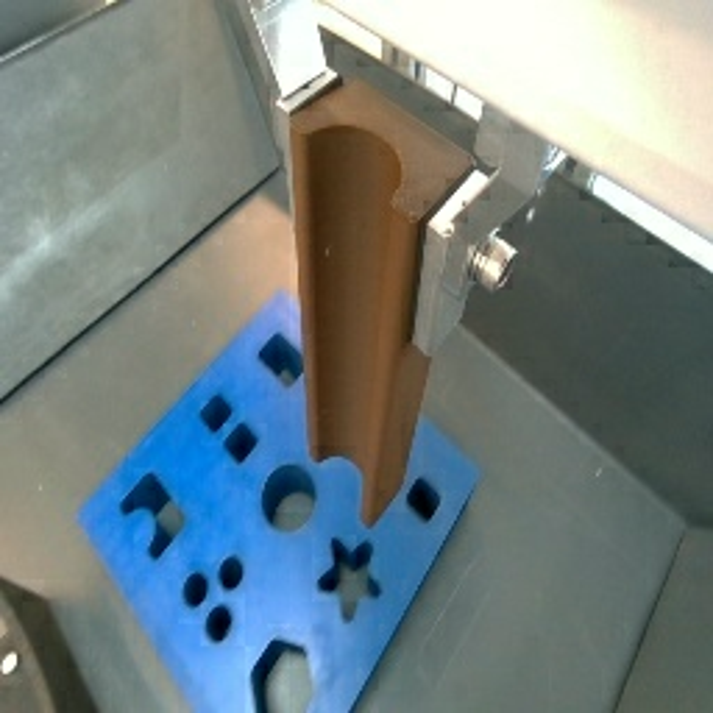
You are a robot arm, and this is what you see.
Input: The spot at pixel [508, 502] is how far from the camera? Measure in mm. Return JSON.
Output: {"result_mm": 387}
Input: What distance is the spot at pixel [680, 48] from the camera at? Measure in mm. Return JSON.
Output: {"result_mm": 62}
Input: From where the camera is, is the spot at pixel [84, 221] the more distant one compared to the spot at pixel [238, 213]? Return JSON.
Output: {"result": false}
